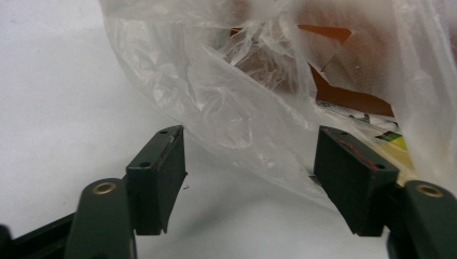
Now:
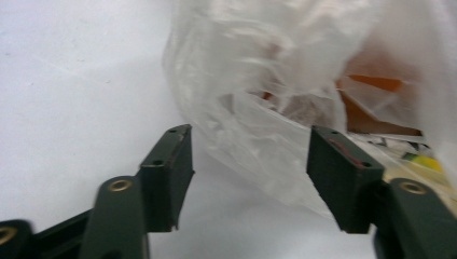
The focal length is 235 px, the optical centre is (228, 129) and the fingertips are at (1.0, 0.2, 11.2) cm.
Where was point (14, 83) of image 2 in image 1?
[20, 50]
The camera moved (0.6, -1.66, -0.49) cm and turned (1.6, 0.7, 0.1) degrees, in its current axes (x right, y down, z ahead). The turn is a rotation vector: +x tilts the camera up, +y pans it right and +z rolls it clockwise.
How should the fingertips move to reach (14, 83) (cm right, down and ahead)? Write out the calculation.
In image 1: (20, 50)
Lens distortion: small
Without the rotation = (20, 50) rotated by (-1.6, -0.7, -0.1) degrees = (17, 57)
Disparity in y = 57 - 83 = -26 px
Pixels from centre = 57 - 129 = -72 px
Depth = (focal length * move down - pixels from centre * move ahead) / disparity = (235 * (-1.66) - (-72) * (-0.49)) / (-26) = (-390.1 - 35.28) / (-26) = -425.38 / (-26) = 16.4 cm
Right of the camera ≈ -15.1 cm
Down from the camera ≈ -3.2 cm
Offset = (right, down, depth) - fingertips = (-15.1, -3.2, 16.4) - (1.0, 0.2, 11.2) = (-16.1, -3.4, 5.2) cm
Between the fingers? no
